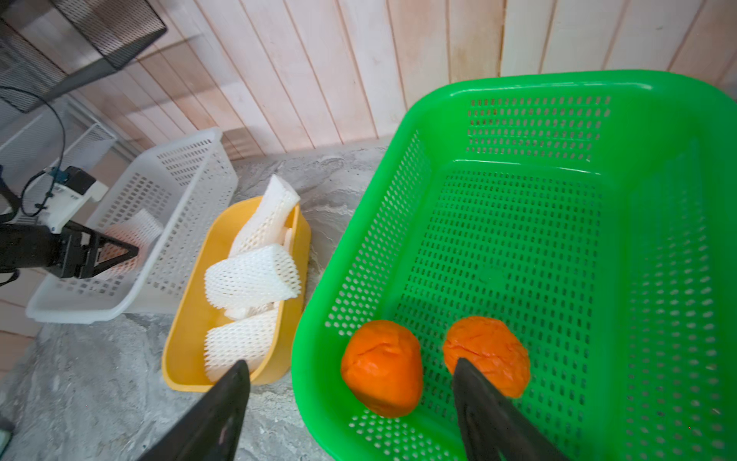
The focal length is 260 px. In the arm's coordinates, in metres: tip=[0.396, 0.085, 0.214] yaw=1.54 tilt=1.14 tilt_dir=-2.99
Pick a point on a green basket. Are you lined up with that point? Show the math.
Green basket: pixel (518, 239)
Going straight down, the gripper lands at: (429, 411)
Error right in the image ≈ 0.123 m
Error up in the image ≈ 0.148 m
Image right, in the arm's axes = (cos(yaw), sin(yaw)) = (cos(1.54), sin(1.54)) = (0.031, 1.000)
Image up, in the arm's axes = (-sin(yaw), cos(yaw)) = (-1.000, 0.031)
Move = error right × image right + error up × image up = 0.123 × (0.031, 1.000) + 0.148 × (-1.000, 0.031) = (-0.144, 0.128) m
New position = tip + move = (0.396, 0.085) + (-0.144, 0.128) = (0.252, 0.213) m
Distance to move = √((-0.144)² + 0.128²) = 0.193 m
Lined up (within 0.02 m)? 0.193 ≥ 0.02, so no
